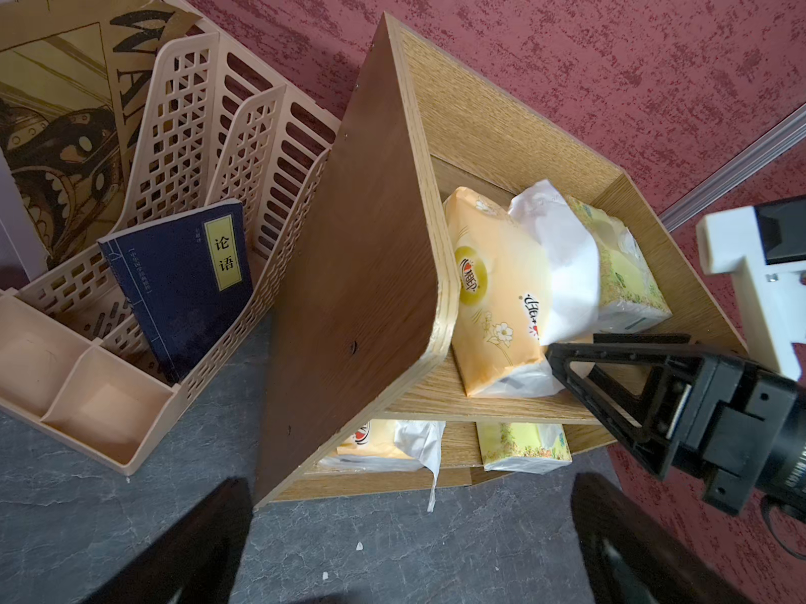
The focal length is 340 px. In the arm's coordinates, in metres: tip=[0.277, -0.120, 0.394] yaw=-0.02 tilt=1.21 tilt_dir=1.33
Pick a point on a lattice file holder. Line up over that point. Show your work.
Lattice file holder: at (45, 349)
Going straight down, the gripper lands at: (230, 567)
Gap right in the picture ≈ -0.231 m
Gap up in the picture ≈ 0.160 m
Picture right, in the arm's axes = (cos(yaw), sin(yaw)) = (cos(-0.02), sin(-0.02)) = (1.000, -0.020)
Picture up, in the arm's axes = (-sin(yaw), cos(yaw)) = (0.020, 1.000)
Move = gap right · picture right + gap up · picture up = -0.231 · (1.000, -0.020) + 0.160 · (0.020, 1.000) = (-0.228, 0.165) m
New position = tip + move = (0.277, -0.120) + (-0.228, 0.165) = (0.049, 0.045) m
Distance to move = √((-0.228)² + 0.165²) = 0.281 m
Lined up to begin with (within 0.02 m)? 0.281 ≥ 0.02, so no
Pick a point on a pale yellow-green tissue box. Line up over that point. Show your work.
Pale yellow-green tissue box: at (518, 447)
Going straight down, the gripper lands at: (230, 567)
Gap right in the picture ≈ 0.212 m
Gap up in the picture ≈ 0.085 m
Picture right, in the arm's axes = (cos(yaw), sin(yaw)) = (cos(-0.02), sin(-0.02)) = (1.000, -0.020)
Picture up, in the arm's axes = (-sin(yaw), cos(yaw)) = (0.020, 1.000)
Move = gap right · picture right + gap up · picture up = 0.212 · (1.000, -0.020) + 0.085 · (0.020, 1.000) = (0.214, 0.081) m
New position = tip + move = (0.277, -0.120) + (0.214, 0.081) = (0.491, -0.039) m
Distance to move = √(0.214² + 0.081²) = 0.229 m
Lined up to begin with (within 0.02 m)? 0.229 ≥ 0.02, so no
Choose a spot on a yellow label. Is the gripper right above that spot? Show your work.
Yellow label: at (219, 231)
Going straight down, the gripper lands at: (230, 567)
Gap right in the picture ≈ -0.117 m
Gap up in the picture ≈ 0.276 m
Picture right, in the arm's axes = (cos(yaw), sin(yaw)) = (cos(-0.02), sin(-0.02)) = (1.000, -0.020)
Picture up, in the arm's axes = (-sin(yaw), cos(yaw)) = (0.020, 1.000)
Move = gap right · picture right + gap up · picture up = -0.117 · (1.000, -0.020) + 0.276 · (0.020, 1.000) = (-0.111, 0.278) m
New position = tip + move = (0.277, -0.120) + (-0.111, 0.278) = (0.166, 0.158) m
Distance to move = √((-0.111)² + 0.278²) = 0.299 m
Lined up (within 0.02 m)? 0.299 ≥ 0.02, so no
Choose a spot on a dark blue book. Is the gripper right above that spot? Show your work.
Dark blue book: at (179, 260)
Going straight down, the gripper lands at: (230, 567)
Gap right in the picture ≈ -0.142 m
Gap up in the picture ≈ 0.236 m
Picture right, in the arm's axes = (cos(yaw), sin(yaw)) = (cos(-0.02), sin(-0.02)) = (1.000, -0.020)
Picture up, in the arm's axes = (-sin(yaw), cos(yaw)) = (0.020, 1.000)
Move = gap right · picture right + gap up · picture up = -0.142 · (1.000, -0.020) + 0.236 · (0.020, 1.000) = (-0.137, 0.239) m
New position = tip + move = (0.277, -0.120) + (-0.137, 0.239) = (0.140, 0.119) m
Distance to move = √((-0.137)² + 0.239²) = 0.275 m
Lined up (within 0.02 m)? 0.275 ≥ 0.02, so no
